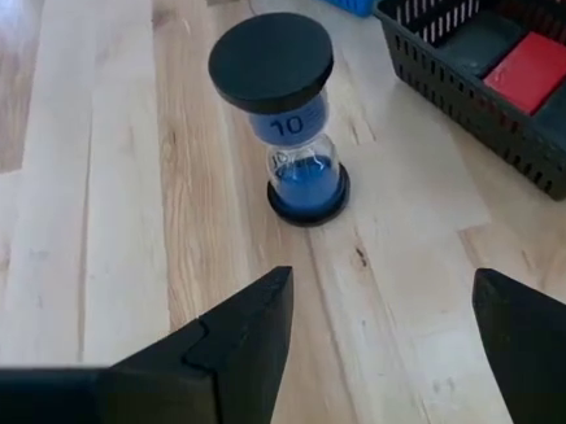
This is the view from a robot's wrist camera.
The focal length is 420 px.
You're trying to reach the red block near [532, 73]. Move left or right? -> right
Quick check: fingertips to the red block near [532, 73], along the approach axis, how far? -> 16.4 centimetres
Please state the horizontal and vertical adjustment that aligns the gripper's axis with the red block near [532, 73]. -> 9.9 centimetres right and 4.6 centimetres up
